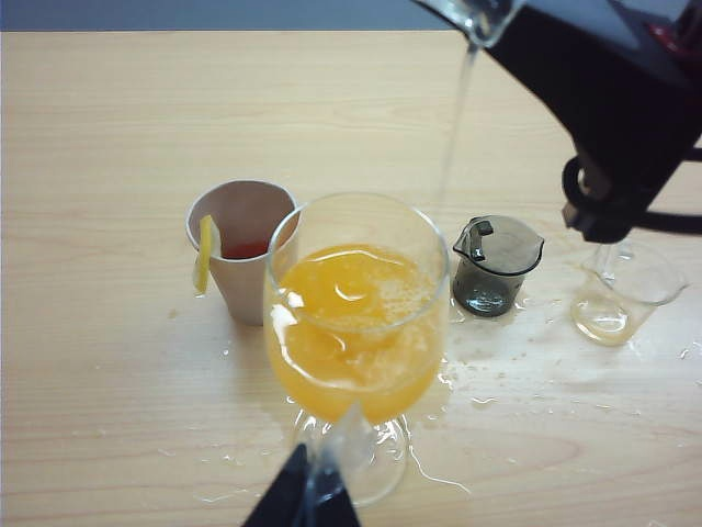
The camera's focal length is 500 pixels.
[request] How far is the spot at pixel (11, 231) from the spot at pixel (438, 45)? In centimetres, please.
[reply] About 53.4 centimeters
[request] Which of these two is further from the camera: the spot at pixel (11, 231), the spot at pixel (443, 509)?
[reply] The spot at pixel (11, 231)
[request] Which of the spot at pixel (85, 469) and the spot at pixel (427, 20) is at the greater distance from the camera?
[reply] The spot at pixel (427, 20)
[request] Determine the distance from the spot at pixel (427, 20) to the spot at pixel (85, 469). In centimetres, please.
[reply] About 65.6 centimeters
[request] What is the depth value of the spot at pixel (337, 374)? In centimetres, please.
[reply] About 18.5 centimeters
